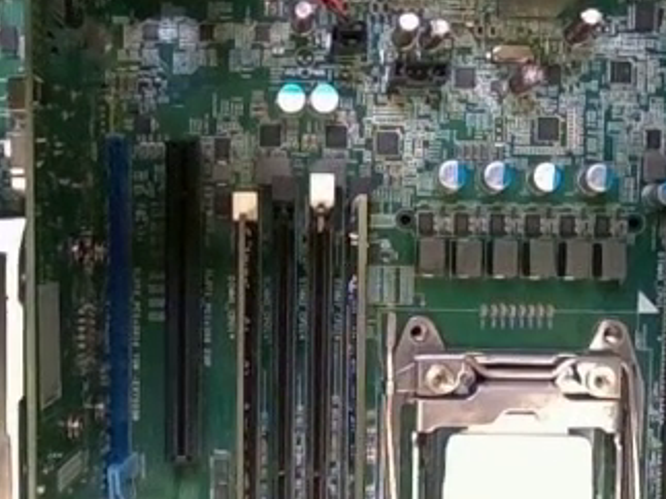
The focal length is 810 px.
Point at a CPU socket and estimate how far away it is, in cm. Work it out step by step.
Location: (510, 446)
Opposite edges: (384, 478), (639, 469)
Size in the image = √((639 - 384)² + (478 - 469)²) = 255 px
Actual size ≈ 7.4 cm
Depth = focal length × actual size / size in the image = 810 × 7.4 / 255 = 23.5 cm
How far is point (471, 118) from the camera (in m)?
0.232
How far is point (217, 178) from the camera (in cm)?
23.2
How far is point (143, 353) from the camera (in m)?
0.235
